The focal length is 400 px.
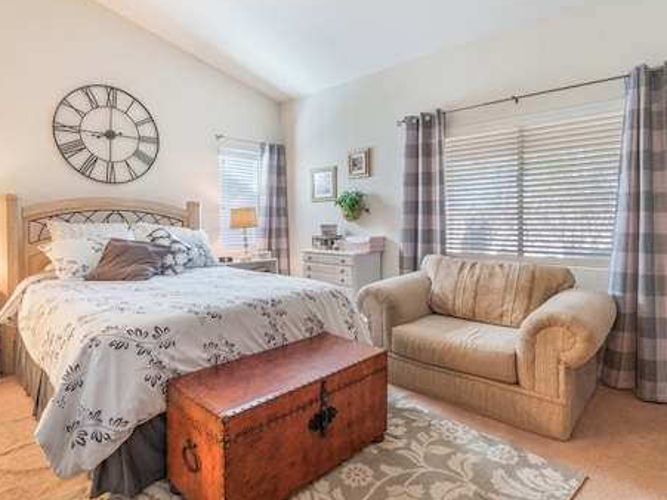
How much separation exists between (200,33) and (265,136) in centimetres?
140

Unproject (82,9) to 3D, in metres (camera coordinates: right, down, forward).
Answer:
(-2.23, -2.13, 3.35)

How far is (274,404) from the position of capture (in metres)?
1.55

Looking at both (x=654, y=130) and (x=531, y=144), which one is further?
(x=531, y=144)

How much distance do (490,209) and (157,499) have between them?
2.92 meters

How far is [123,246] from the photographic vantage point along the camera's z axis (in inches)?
114

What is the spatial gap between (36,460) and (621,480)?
2.70m

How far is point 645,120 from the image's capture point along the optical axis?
246 cm

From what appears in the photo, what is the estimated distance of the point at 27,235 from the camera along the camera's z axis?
3.15 meters

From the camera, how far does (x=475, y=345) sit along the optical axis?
2.39 metres

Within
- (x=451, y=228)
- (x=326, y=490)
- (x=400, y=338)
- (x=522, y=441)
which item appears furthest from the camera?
(x=451, y=228)

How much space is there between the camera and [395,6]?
2910mm

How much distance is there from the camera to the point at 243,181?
15.3ft

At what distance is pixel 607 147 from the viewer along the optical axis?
108 inches

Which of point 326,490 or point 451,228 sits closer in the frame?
point 326,490

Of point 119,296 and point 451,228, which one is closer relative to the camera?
point 119,296

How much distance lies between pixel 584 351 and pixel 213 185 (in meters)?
3.69

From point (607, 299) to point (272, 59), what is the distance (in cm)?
353

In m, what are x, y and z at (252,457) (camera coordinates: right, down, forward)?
(-0.30, 0.75, 1.50)

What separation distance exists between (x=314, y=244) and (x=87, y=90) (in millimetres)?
2593

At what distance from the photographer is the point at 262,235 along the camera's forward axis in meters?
4.76

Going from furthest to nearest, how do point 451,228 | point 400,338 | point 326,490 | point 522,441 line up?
point 451,228 > point 400,338 > point 522,441 > point 326,490

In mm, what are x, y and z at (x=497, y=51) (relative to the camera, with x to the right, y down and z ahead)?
(1308, -1596, 3140)
